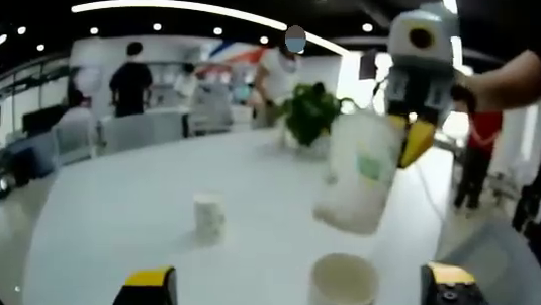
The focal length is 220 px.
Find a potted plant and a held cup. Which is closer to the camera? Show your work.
Potted plant: at (308, 113), depth ≈ 79.7 cm
Held cup: at (359, 174), depth ≈ 15.2 cm
Compare the depths: 15.2 < 79.7
Closer to the camera: held cup
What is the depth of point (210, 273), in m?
0.304
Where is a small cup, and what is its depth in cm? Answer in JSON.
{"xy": [210, 215], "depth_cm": 35.5}
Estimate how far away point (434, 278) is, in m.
0.077
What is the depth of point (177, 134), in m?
1.088
